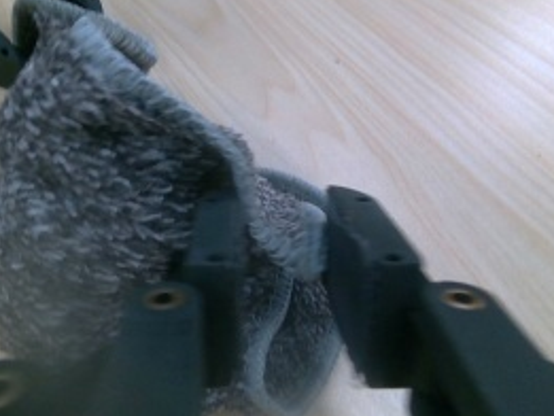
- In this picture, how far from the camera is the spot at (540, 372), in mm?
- 57 mm or so.
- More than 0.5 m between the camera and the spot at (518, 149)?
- No.
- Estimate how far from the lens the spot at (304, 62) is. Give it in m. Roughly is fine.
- 0.23 m from the camera.
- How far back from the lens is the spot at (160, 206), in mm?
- Looks like 104 mm.
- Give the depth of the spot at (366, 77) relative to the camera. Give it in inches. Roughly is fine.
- Around 9 in.
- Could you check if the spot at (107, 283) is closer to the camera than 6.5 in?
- Yes.
